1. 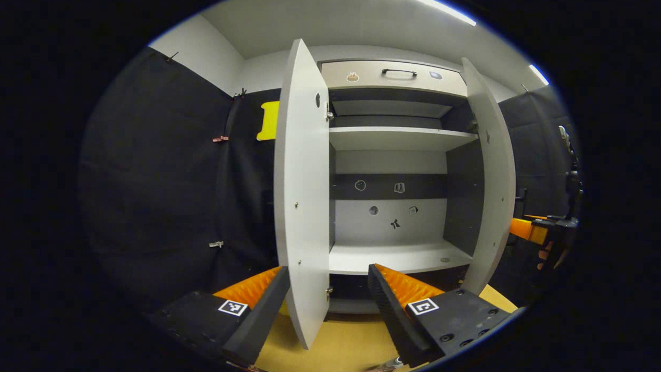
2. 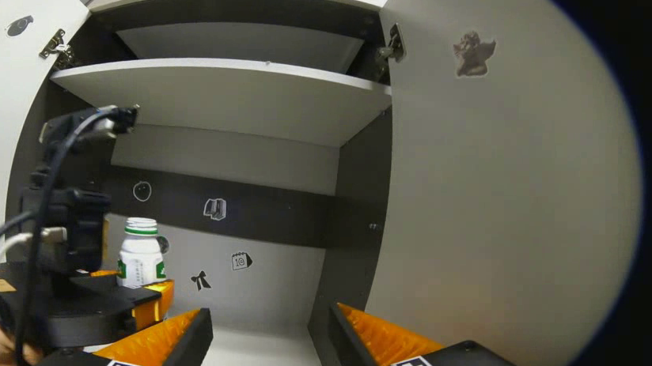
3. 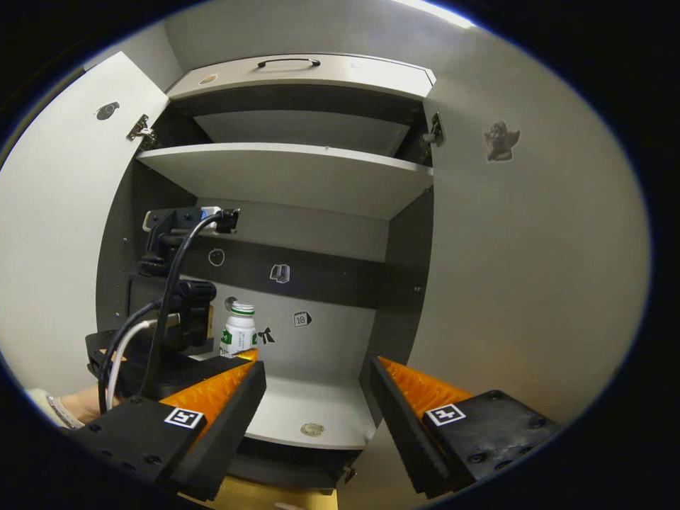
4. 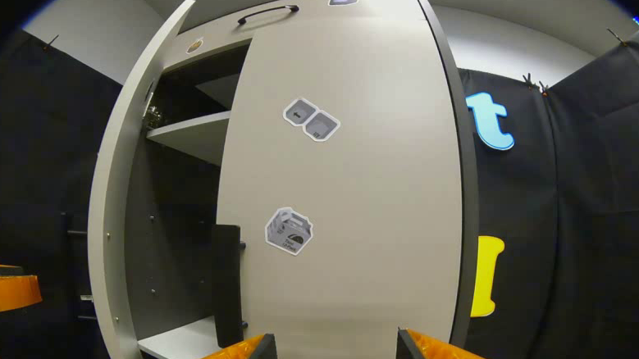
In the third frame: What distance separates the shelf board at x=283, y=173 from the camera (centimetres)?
33.3

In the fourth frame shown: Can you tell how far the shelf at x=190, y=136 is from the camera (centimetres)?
43.4

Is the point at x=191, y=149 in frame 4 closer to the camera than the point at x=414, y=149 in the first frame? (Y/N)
Y

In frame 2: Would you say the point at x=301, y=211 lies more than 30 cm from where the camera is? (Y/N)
Y

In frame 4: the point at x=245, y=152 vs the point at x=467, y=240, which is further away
point at x=245, y=152

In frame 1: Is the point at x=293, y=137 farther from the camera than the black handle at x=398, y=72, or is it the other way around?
black handle at x=398, y=72

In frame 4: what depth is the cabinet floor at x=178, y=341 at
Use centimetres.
35.9

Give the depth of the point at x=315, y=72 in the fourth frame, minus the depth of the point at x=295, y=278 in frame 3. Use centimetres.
-21.1

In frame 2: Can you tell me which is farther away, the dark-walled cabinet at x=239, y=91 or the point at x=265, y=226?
point at x=265, y=226

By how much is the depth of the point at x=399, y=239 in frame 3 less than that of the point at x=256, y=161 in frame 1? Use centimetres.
52.7

